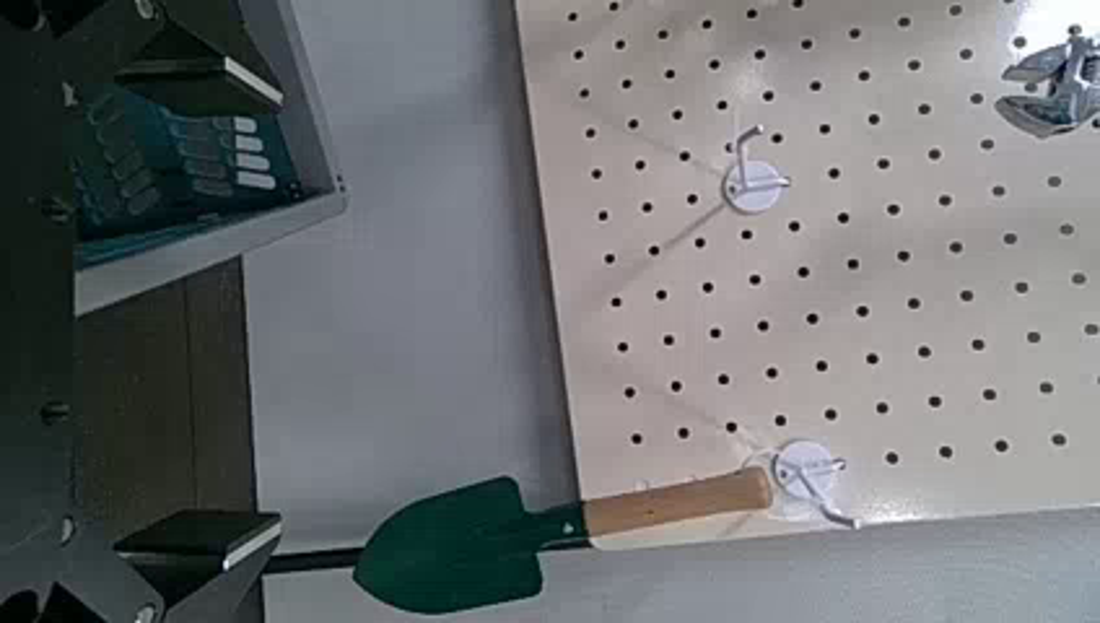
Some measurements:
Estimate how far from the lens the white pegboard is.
0.347 m
